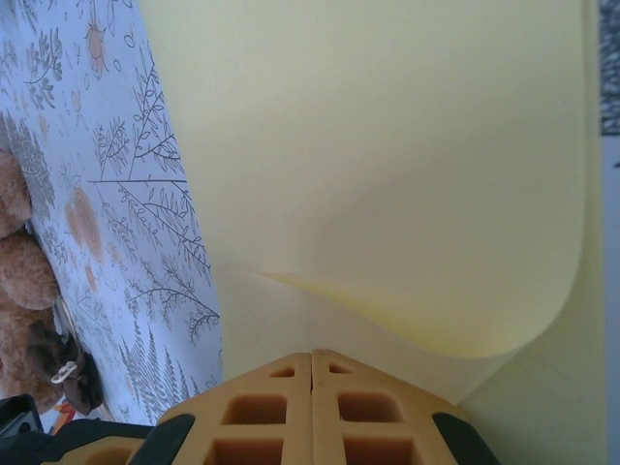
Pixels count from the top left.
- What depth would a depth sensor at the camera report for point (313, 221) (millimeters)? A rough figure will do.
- Roughly 80 millimetres
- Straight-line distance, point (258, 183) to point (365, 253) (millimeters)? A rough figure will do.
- Roughly 33 millimetres
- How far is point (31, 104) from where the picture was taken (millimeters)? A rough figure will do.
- Roughly 253 millimetres
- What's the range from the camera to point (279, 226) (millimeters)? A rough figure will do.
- Roughly 88 millimetres
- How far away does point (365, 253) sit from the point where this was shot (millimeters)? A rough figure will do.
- Roughly 72 millimetres
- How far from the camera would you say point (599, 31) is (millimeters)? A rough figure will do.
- Roughly 40 millimetres
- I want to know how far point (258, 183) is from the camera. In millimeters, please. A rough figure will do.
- Roughly 90 millimetres
